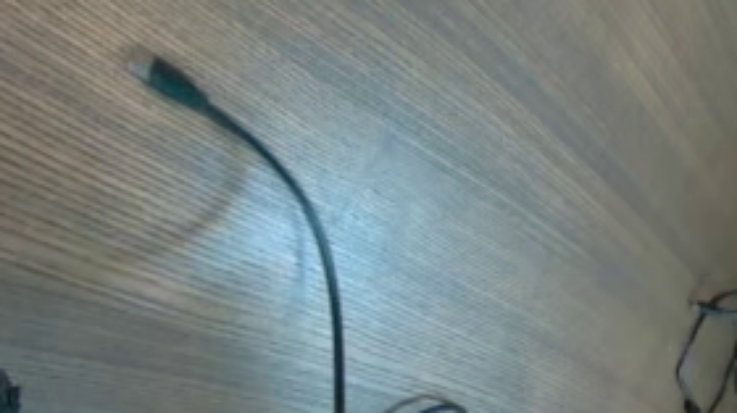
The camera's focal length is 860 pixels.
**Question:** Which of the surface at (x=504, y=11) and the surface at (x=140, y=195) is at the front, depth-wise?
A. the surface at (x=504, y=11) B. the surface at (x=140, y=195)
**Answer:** B

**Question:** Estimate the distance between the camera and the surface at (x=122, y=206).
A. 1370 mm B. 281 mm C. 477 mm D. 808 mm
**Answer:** B

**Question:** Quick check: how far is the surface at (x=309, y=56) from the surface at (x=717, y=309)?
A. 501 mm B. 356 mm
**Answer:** A

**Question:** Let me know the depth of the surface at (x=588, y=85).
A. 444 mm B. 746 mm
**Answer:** A

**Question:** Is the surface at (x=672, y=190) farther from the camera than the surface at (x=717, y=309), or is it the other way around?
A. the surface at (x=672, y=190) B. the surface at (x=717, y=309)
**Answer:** B

